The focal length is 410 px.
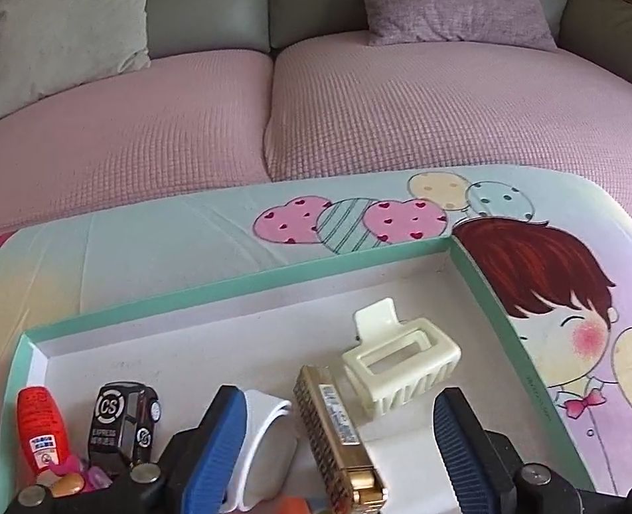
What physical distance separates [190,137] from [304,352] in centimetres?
33.5

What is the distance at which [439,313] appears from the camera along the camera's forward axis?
0.778 ft

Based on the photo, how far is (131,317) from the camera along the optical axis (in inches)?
9.09

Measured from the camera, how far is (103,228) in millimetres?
332

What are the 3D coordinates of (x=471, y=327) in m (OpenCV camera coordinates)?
(0.092, 0.041, 0.227)

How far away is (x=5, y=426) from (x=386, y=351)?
8.87 inches

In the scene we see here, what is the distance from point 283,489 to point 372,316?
0.322 ft

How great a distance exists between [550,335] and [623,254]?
12.2 centimetres

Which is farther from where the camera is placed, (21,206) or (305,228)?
(21,206)

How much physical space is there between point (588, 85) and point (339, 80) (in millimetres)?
429

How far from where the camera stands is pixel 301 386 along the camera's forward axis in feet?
0.63

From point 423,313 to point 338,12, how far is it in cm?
74.0

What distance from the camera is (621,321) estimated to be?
214 millimetres

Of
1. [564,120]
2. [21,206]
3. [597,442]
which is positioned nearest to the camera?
[597,442]

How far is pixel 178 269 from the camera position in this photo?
0.28 meters

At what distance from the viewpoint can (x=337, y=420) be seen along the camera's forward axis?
6.60 inches

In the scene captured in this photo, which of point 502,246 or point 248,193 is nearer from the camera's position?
point 502,246

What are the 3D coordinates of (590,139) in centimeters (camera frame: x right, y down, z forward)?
(34.6, -15.7, 42.1)

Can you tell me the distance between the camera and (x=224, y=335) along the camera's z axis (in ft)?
0.78

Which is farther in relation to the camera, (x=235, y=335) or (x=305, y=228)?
(x=305, y=228)

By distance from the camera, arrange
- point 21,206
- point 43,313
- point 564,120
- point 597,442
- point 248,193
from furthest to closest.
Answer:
point 564,120, point 21,206, point 248,193, point 43,313, point 597,442

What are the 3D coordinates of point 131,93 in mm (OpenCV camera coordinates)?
(-299, -268, 576)

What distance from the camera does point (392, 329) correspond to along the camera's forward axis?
209 mm
